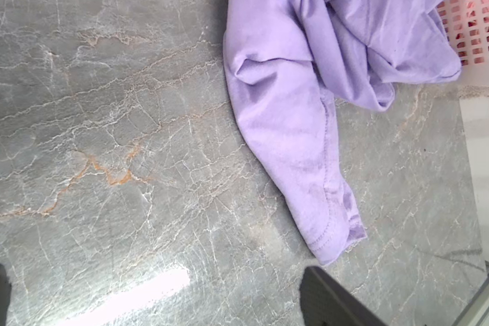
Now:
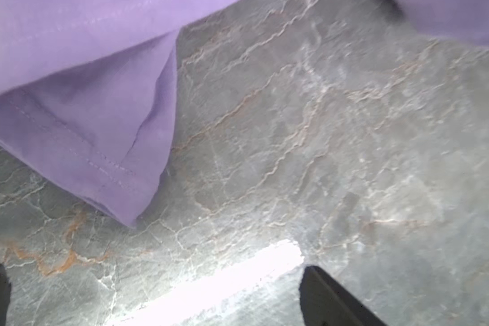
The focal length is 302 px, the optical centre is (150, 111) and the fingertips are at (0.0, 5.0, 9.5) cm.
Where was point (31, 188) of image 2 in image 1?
[109, 121]
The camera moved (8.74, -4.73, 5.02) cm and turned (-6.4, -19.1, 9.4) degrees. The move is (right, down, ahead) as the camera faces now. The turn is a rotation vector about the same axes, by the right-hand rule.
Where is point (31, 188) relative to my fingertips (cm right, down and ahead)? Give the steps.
In image 1: (109, 121)
Lens distortion: small
With the camera's turn undone = (109, 121) rotated by (6.4, 19.1, -9.4) degrees = (210, 85)
Parallax in x = 210 − 31 = 179 px
Pixels from centre = 210 − 150 = 60 px
Depth = (focal length × move right − pixels from centre × move ahead) ÷ parallax = (302 × 8.74 − 60 × 5.02) ÷ 179 = (2639.48 − 301.2) ÷ 179 = 2338.28 ÷ 179 = 13.1 cm
Right of the camera ≈ -5.2 cm
Down from the camera ≈ 3.1 cm
Offset = (right, down, depth) − fingertips = (-5.2, 3.1, 13.1) − (0.0, 5.0, 9.5) = (-5.2, -1.9, 3.6) cm
Is that point where the fingertips would close? no
